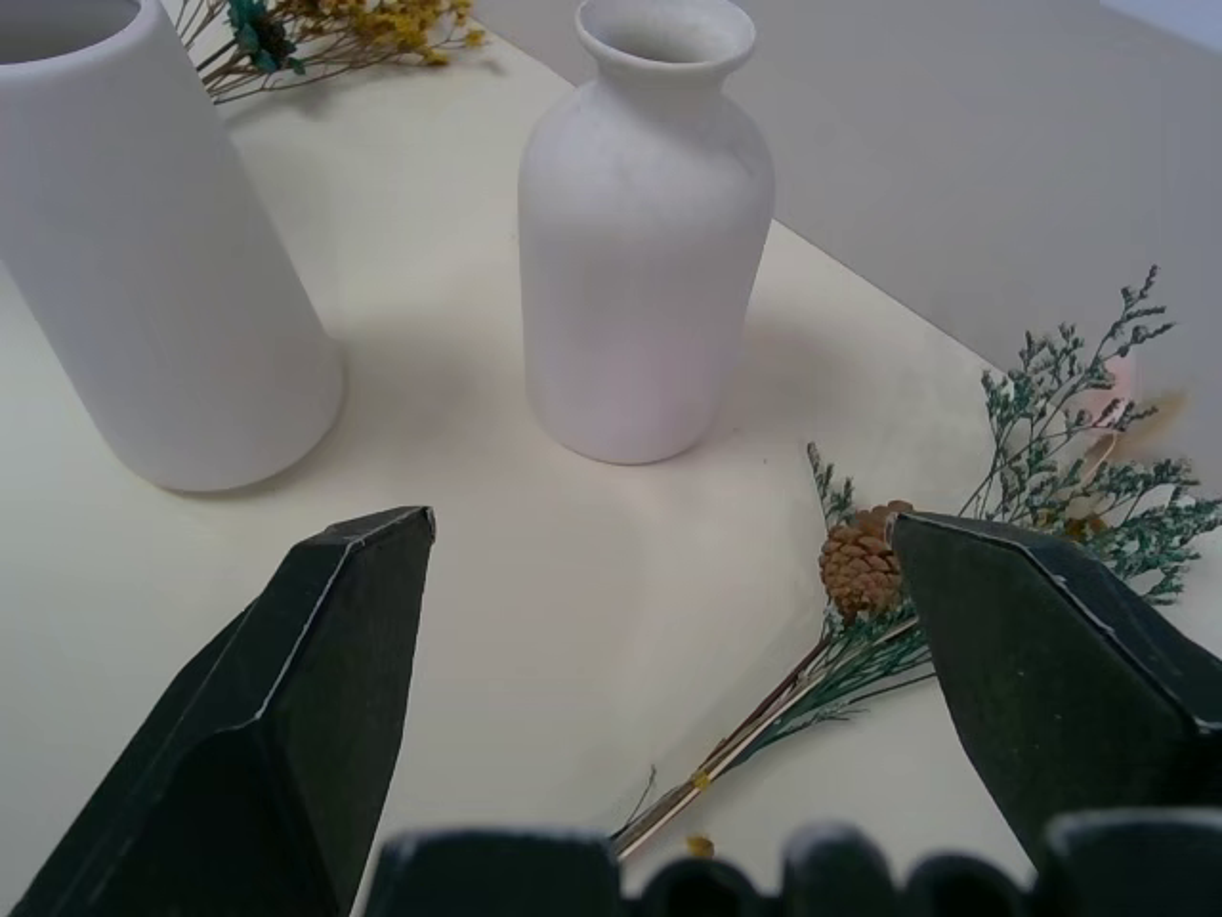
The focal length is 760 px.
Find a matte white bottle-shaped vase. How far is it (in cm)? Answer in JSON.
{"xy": [646, 190], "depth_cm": 20.6}
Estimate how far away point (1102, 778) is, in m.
0.07
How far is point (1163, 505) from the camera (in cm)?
28.7
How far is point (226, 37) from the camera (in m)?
0.46
